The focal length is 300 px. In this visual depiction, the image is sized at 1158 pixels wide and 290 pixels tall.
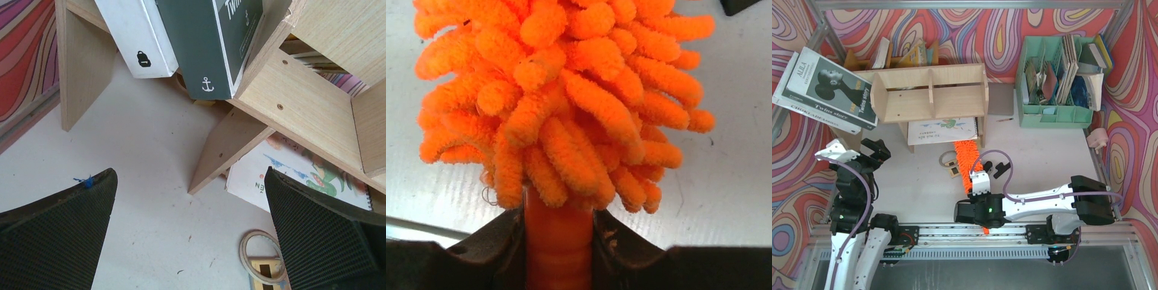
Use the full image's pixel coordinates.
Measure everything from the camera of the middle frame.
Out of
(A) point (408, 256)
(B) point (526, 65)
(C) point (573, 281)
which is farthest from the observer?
(C) point (573, 281)

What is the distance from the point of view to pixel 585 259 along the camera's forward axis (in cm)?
9.7

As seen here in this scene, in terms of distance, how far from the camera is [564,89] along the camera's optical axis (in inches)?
3.26

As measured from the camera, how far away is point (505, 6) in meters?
0.076

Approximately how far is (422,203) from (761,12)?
258 millimetres

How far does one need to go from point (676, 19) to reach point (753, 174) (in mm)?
155

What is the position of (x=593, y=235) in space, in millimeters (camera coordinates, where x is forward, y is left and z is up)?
(98, -5, -30)

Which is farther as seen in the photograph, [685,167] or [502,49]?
[685,167]

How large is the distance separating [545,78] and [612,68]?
0.059ft

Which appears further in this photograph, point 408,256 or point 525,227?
point 525,227

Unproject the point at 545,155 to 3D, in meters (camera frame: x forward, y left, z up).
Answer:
(0.082, 0.009, -0.003)

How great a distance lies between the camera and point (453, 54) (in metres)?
0.079

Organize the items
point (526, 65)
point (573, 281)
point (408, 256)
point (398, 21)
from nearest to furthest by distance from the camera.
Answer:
1. point (408, 256)
2. point (526, 65)
3. point (573, 281)
4. point (398, 21)

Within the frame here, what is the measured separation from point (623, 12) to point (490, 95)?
1.67 inches

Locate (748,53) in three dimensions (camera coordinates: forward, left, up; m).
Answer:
(0.203, -0.110, 0.059)

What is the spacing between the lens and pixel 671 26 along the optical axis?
97 millimetres

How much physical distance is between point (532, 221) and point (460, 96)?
0.044m

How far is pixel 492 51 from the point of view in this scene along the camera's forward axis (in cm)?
7.5

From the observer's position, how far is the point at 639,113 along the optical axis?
0.095 metres

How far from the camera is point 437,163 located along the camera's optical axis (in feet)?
0.657

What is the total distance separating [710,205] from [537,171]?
170 millimetres

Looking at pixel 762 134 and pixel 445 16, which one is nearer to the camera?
pixel 445 16

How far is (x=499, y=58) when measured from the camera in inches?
2.99
